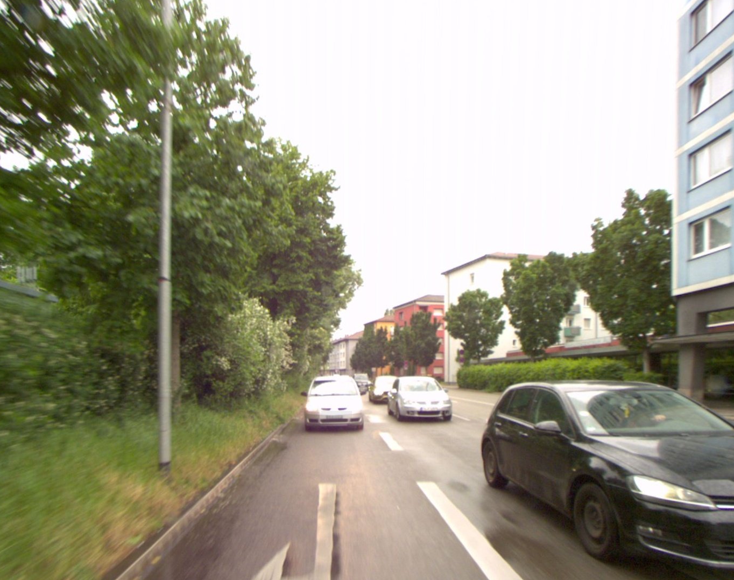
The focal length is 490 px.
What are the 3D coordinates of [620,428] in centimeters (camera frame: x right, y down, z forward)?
(292, 163, 571)

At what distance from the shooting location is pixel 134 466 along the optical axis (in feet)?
19.1

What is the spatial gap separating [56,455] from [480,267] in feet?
195

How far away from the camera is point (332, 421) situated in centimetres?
1276

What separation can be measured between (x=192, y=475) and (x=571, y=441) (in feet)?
15.5

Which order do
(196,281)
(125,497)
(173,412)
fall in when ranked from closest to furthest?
(125,497)
(196,281)
(173,412)

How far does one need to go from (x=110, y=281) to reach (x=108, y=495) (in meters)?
5.19

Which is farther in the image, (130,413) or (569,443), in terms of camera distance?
(130,413)

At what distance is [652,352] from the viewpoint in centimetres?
2479

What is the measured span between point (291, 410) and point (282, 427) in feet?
11.9

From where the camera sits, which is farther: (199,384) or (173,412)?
(199,384)

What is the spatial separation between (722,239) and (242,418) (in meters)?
18.8

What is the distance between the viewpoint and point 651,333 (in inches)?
982

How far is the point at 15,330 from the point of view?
19.0ft

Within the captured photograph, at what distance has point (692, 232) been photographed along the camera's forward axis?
2095cm

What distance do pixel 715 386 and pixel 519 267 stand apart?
18202mm

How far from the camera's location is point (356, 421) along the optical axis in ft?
44.9

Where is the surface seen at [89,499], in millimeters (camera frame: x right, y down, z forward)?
(-2571, 1910, 4072)

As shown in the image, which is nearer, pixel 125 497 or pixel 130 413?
pixel 125 497

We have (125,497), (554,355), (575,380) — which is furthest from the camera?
(554,355)

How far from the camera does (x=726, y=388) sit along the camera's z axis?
2348 cm

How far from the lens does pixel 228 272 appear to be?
363 inches

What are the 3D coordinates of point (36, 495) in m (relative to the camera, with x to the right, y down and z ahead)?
(-3.10, 1.89, 4.10)
